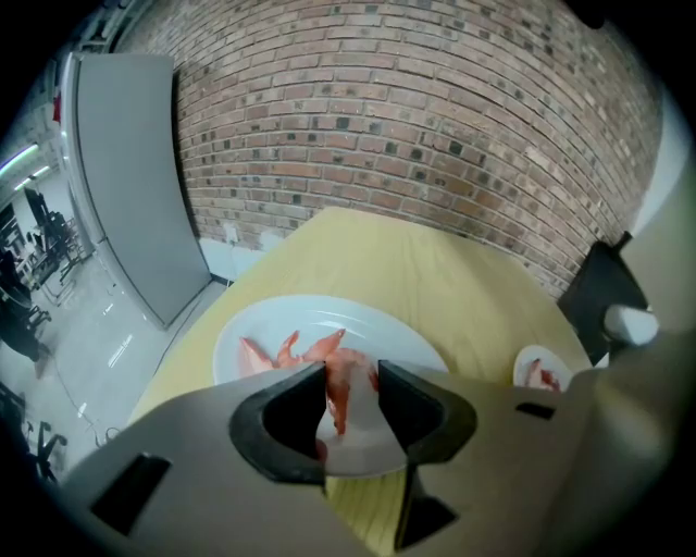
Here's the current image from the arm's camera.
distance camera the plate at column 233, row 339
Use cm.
approx. 10.9 centimeters
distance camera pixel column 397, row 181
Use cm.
approx. 50.7 centimeters
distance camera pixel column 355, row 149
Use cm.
approx. 47.0 centimeters
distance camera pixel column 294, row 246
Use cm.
approx. 24.6 centimeters
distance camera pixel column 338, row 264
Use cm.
approx. 22.2 centimeters
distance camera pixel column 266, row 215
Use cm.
approx. 70.0 centimeters
